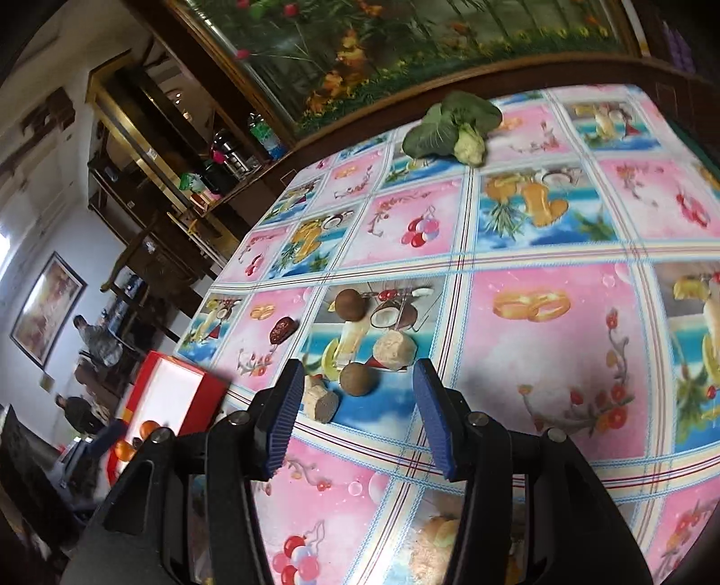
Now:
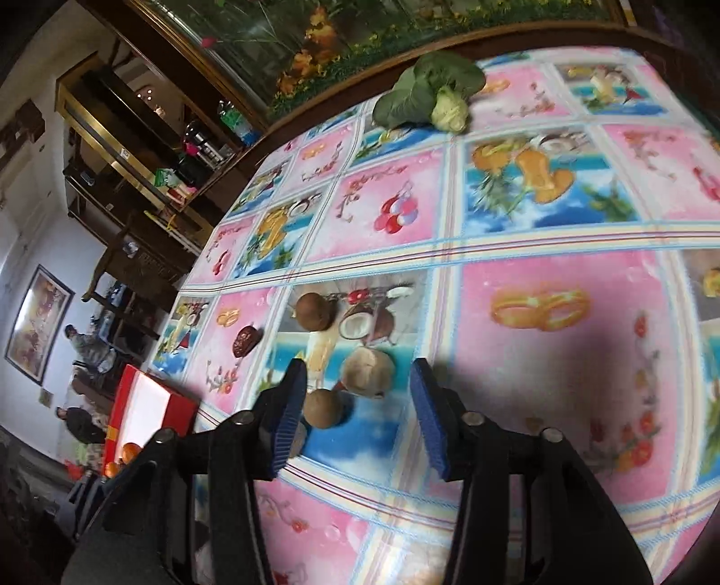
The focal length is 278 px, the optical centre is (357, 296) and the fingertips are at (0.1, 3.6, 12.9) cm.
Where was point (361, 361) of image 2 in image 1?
[389, 342]
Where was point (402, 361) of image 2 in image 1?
[423, 343]
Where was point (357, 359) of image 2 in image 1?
[386, 341]
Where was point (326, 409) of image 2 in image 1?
[357, 380]
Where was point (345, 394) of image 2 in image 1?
[373, 369]
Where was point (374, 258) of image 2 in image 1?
[401, 265]
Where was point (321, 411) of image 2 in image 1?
[353, 381]
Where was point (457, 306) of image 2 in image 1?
[467, 303]
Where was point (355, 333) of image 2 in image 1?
[384, 323]
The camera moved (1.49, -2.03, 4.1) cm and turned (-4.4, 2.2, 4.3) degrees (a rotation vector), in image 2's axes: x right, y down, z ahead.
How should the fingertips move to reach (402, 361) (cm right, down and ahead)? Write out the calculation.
In image 1: (423, 343)
Lens distortion: small
Without the rotation = (423, 343) rotated by (4.4, -2.2, -4.3) degrees = (414, 316)
Parallax in y = 316 - 361 = -45 px
Pixels from centre = 316 - 296 = 20 px
Depth = (focal length * move down - pixels from centre * move ahead) / parallax = (278 * (-2.03) - 20 * 4.1) / (-45) = (-564.34 - 82) / (-45) = -646.34 / (-45) = 14.4 cm
Right of the camera = (x - centre x) * depth / focal length = (402 - 357) * 14.4 / 278 = 2.3 cm
Down from the camera = (y - centre y) * depth / focal length = (361 - 296) * 14.4 / 278 = 3.4 cm
From the fingertips = (right, down, depth) - fingertips = (2.3, 3.4, 14.4) - (0.1, 3.6, 12.9) = (2.2, -0.2, 1.5) cm
Would the fingertips close on that exact spot? maybe
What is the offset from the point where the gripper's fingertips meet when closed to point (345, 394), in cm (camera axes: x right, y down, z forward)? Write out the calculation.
In image 1: (373, 369)
Lens distortion: small
Without the rotation = (373, 369) rotated by (4.4, -2.2, -4.3) degrees = (367, 346)
Parallax in y = 346 - 394 = -48 px
Pixels from centre = 346 - 296 = 50 px
Depth = (focal length * move down - pixels from centre * move ahead) / parallax = (278 * (-2.03) - 50 * 4.1) / (-48) = (-564.34 - 205) / (-48) = -769.34 / (-48) = 16.0 cm
Right of the camera ≈ -0.7 cm
Down from the camera ≈ 5.9 cm
From the fingertips = (right, down, depth) - fingertips = (-0.7, 5.9, 16.0) - (0.1, 3.6, 12.9) = (-0.8, 2.3, 3.1) cm
Would the fingertips close on that exact spot? no
